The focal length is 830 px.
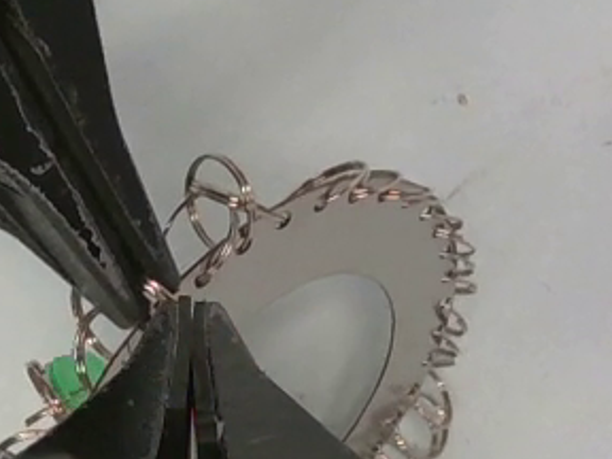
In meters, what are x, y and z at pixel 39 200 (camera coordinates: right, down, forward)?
(-0.043, -0.005, 0.131)

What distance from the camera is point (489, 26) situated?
327 millimetres

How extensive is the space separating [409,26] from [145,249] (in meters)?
0.202

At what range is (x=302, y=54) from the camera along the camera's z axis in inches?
12.23

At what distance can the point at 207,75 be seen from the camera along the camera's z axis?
0.302 metres

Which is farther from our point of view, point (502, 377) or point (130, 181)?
point (502, 377)

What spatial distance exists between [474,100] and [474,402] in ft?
0.361

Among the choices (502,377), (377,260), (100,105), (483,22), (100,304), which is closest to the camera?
(100,105)

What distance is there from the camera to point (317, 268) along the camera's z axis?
0.613 ft

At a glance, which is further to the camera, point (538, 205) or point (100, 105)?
point (538, 205)

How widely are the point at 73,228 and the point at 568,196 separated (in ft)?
0.740

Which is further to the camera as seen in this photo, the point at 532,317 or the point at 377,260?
the point at 532,317

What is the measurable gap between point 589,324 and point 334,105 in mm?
119

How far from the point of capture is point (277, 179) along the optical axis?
0.298 m

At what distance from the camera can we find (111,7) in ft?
0.989

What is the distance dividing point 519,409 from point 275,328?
0.088m

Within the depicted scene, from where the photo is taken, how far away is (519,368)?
0.299 meters

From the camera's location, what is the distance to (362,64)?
0.314 m

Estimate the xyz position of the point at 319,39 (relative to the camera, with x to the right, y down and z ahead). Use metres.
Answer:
(0.005, -0.071, 0.313)

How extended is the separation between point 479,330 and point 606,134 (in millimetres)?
91

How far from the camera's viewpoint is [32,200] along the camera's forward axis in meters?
0.133

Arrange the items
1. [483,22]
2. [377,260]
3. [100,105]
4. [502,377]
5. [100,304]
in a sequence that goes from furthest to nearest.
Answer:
[483,22] → [502,377] → [377,260] → [100,304] → [100,105]

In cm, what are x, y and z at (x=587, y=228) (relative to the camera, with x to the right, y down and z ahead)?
(10.1, 0.0, 31.5)
